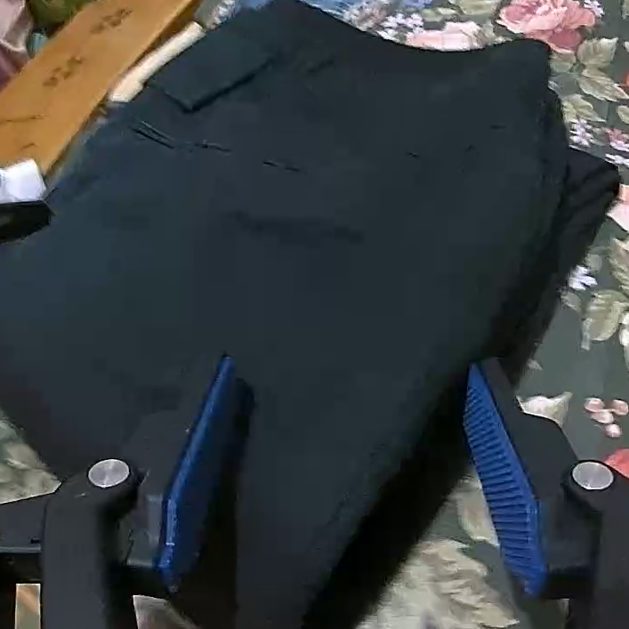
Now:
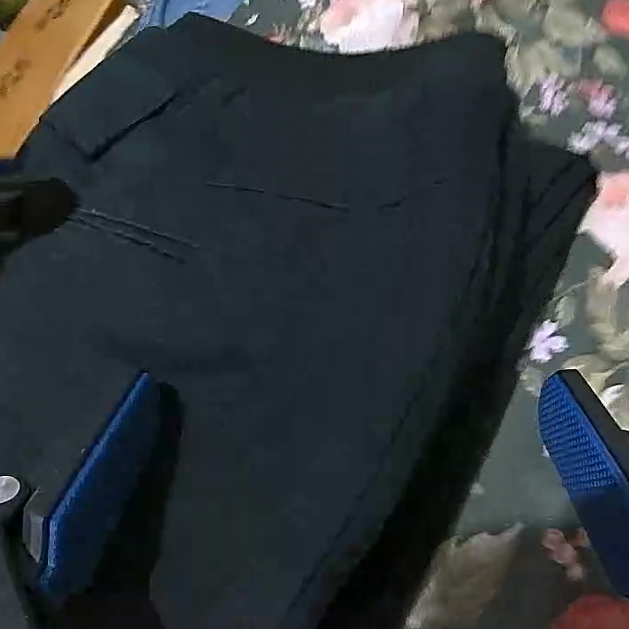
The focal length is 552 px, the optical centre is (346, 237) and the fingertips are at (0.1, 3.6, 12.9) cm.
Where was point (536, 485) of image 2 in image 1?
[580, 370]
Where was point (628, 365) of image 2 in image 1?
out of view
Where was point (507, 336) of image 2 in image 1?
[549, 276]
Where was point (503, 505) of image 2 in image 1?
[552, 382]
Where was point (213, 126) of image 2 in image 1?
[304, 90]
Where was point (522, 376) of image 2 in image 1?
[563, 297]
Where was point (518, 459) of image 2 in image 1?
[564, 350]
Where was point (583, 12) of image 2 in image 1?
[611, 76]
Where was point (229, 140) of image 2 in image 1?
[317, 101]
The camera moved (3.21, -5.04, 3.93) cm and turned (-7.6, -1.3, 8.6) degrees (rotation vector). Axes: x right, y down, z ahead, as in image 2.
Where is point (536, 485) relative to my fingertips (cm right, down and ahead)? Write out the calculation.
Match in image 1: (580, 370)
Lens distortion: too large to triangulate
Depth by eye ~ 11.4 cm
Right of the camera ~ 4.4 cm
Down from the camera ~ 5.8 cm
Offset = (right, down, depth) - fingertips = (4.4, 5.8, 11.4) - (0.1, 3.6, 12.9) = (4.3, 2.2, -1.5) cm
Between the fingers? maybe
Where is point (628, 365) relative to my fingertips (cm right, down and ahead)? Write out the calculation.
Match in image 1: out of view, so can't triangulate
Depth by eye ~ 13.1 cm
Right of the camera ~ 7.5 cm
Down from the camera ~ 3.4 cm
Offset = (right, down, depth) - fingertips = (7.5, 3.4, 13.1) - (0.1, 3.6, 12.9) = (7.4, -0.2, 0.2) cm
Between the fingers? no
